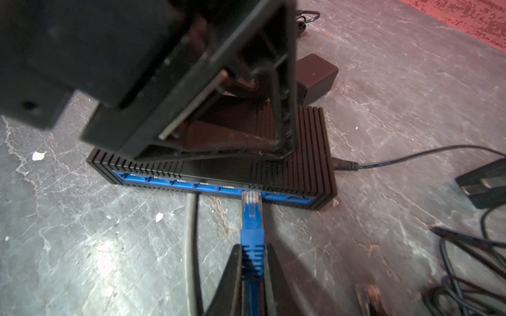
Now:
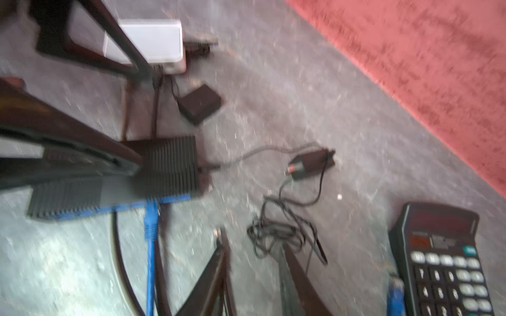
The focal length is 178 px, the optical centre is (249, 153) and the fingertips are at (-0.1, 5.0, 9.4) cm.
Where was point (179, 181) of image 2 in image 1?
[304, 175]
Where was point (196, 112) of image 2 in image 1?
[309, 84]
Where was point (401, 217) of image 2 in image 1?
out of view
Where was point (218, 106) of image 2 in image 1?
[329, 85]
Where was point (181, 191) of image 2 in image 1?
[306, 190]
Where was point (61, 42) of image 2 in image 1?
out of view
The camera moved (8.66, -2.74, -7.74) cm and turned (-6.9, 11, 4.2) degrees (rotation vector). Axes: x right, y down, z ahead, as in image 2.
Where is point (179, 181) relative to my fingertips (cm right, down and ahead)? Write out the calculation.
In image 1: (304, 175)
Lens distortion: small
Without the rotation = (304, 175) rotated by (6.9, -11, -4.2) degrees = (269, 150)
Parallax in x = 269 - 179 = 90 px
Pixels from centre = 269 - 249 = 20 px
Depth = (focal length * move right - pixels from centre * move ahead) / parallax = (178 * 8.66 - 20 * (-7.74)) / 90 = (1541.48 - (-154.8)) / 90 = 1696.28 / 90 = 18.8 cm
Right of the camera ≈ -7.4 cm
Down from the camera ≈ 2.8 cm
From the fingertips = (right, down, depth) - fingertips = (-7.4, 2.8, 18.8) - (-0.1, 5.0, 9.4) = (-7.3, -2.2, 9.4) cm
Would closing now pinch that exact spot? no
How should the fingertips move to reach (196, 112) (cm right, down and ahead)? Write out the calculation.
In image 1: (309, 84)
Lens distortion: small
Without the rotation = (309, 84) rotated by (6.9, -11, -4.2) degrees = (269, 59)
Parallax in x = 269 - 196 = 73 px
Pixels from centre = 269 - 249 = 20 px
Depth = (focal length * move right - pixels from centre * move ahead) / parallax = (178 * 8.66 - 20 * (-7.74)) / 73 = (1541.48 - (-154.8)) / 73 = 1696.28 / 73 = 23.2 cm
Right of the camera ≈ -7.0 cm
Down from the camera ≈ -5.1 cm
From the fingertips = (right, down, depth) - fingertips = (-7.0, -5.1, 23.2) - (-0.1, 5.0, 9.4) = (-6.9, -10.1, 13.8) cm
Would closing now pinch that exact spot? no
